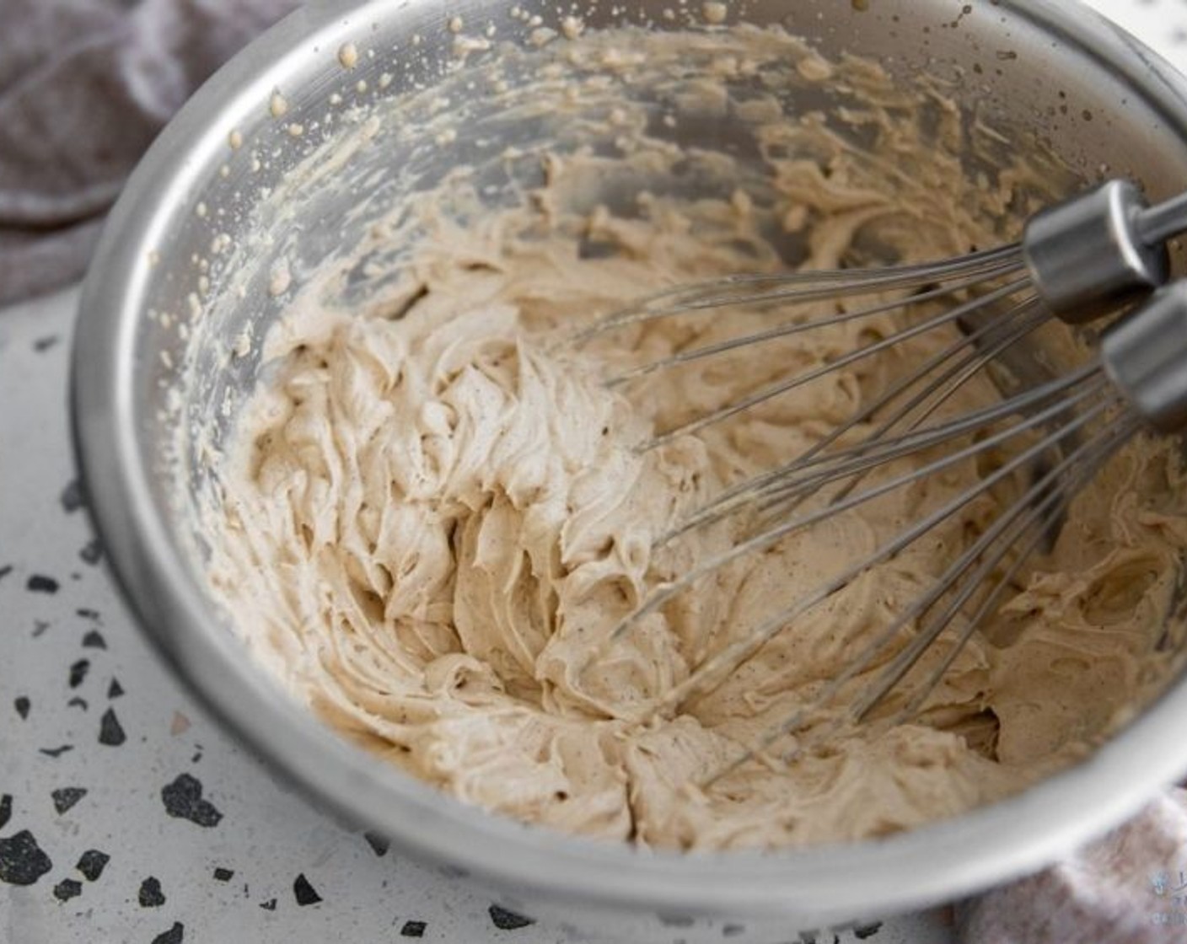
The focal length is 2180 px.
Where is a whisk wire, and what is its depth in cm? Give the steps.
Pixel: (869, 562)
Endpoints: (652, 708), (1104, 380)
Size in pixels = √((1104 − 652)² + (708 − 380)²) = 558 px
True size ≈ 9.5 cm
Depth = focal length × true size / size in pixels = 2180 × 9.5 / 558 = 37.1 cm
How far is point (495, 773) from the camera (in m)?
0.36
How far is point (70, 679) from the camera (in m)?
0.42
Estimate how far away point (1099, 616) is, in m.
0.39
